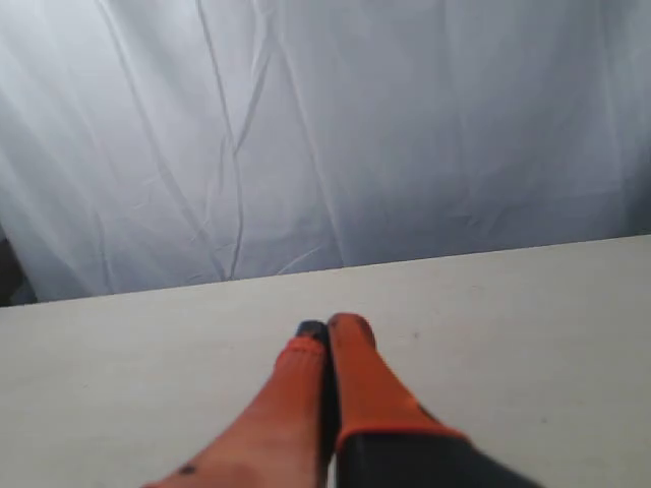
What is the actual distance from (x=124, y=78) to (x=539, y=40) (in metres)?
0.66

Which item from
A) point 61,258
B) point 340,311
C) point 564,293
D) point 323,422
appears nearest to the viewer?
point 323,422

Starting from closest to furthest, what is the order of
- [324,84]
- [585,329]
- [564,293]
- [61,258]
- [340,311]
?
[585,329] < [564,293] < [340,311] < [324,84] < [61,258]

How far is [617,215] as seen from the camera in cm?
78.4

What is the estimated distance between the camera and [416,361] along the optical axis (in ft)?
1.89

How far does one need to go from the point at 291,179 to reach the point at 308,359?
0.80 meters

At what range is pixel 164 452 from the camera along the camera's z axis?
0.55 m

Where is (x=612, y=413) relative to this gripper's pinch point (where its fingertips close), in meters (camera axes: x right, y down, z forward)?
(0.260, 0.139, 0.339)

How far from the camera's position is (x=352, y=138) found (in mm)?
823

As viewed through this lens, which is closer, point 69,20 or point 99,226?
point 69,20

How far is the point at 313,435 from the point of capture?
7.1 cm

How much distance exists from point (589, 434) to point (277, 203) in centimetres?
60.5

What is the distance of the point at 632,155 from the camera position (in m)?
0.74

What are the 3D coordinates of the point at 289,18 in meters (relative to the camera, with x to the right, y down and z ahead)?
(-0.053, -0.308, 0.760)

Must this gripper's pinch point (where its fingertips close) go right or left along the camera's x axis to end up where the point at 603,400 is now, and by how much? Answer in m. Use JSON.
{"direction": "right", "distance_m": 0.260}

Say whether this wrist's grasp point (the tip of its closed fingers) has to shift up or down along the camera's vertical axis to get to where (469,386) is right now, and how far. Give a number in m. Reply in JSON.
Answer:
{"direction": "down", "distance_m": 0.137}

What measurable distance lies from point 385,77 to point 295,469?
756mm

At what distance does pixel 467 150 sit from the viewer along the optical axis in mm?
790

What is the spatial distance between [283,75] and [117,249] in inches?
20.55

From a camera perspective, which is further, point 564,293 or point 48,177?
point 48,177

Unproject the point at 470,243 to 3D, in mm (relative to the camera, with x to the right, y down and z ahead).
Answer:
(250, 35, 860)

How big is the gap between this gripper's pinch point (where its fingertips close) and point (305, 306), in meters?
0.62

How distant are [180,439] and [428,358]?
292 mm

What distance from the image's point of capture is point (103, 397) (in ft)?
2.17

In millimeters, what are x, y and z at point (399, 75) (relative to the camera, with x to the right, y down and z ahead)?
(114, -224, 762)

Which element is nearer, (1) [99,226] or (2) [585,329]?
(2) [585,329]

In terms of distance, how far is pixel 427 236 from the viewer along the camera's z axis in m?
0.87
